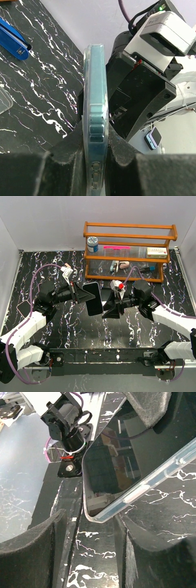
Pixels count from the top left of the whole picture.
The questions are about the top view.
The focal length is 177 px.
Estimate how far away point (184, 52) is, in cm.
16.8
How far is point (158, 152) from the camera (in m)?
0.956
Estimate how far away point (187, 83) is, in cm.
48.2
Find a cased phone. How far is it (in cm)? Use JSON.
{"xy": [95, 89], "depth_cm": 8.4}
